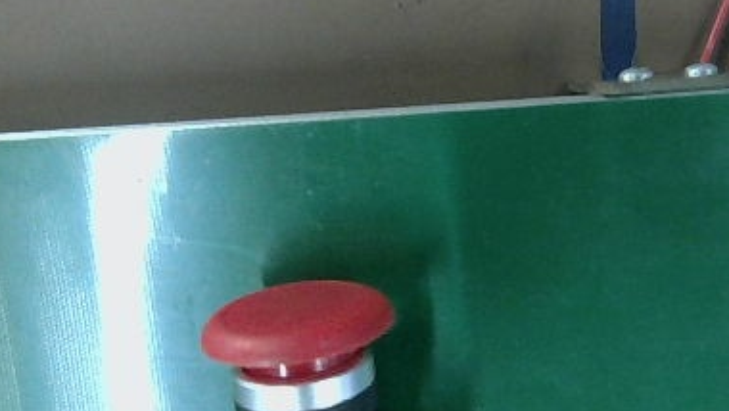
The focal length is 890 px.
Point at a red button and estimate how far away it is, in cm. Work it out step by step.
Pixel: (292, 333)
Opposite edges: (202, 346), (394, 319)
Apparent size = √((394 - 202)² + (346 - 319)²) = 194 px
Actual size ≈ 4.0 cm
Distance from the camera = focal length · actual size / apparent size = 890 · 4.0 / 194 = 18.4 cm
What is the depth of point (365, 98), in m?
0.261
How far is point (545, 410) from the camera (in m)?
0.204
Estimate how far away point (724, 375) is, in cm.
20.1
